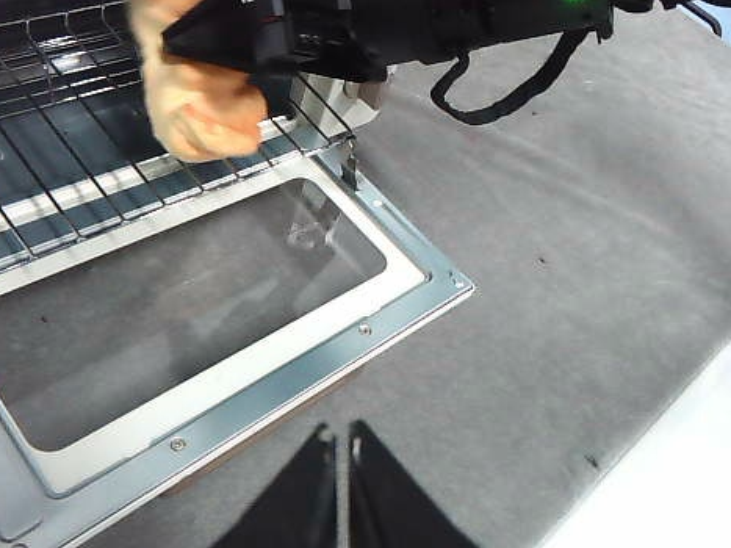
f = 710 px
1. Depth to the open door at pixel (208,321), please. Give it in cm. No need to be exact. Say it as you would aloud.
Forty-two centimetres
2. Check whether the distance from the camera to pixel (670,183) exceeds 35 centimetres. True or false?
True
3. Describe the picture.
A black robotic arm holds a blurry orange-tan object near the wire rack of an open toaster oven on a grey surface.
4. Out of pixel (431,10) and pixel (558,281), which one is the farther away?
Pixel (558,281)
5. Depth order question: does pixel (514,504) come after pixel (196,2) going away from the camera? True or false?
True
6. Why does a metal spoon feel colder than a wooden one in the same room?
Metal conducts heat away from your hand faster than wood does.
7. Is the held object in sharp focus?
No, it's blurry.
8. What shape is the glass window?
It is a rectangle with rounded corners.
